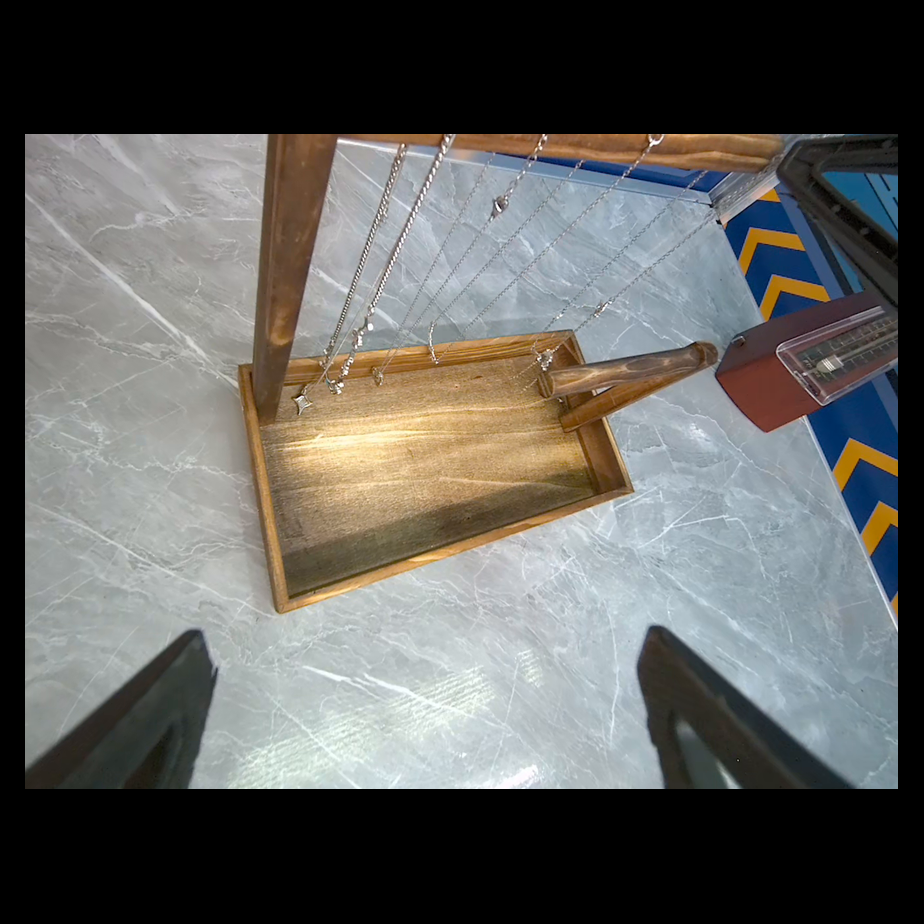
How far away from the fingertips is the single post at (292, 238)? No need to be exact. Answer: 5 in
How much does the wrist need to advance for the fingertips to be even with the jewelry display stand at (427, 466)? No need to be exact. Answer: 9 in
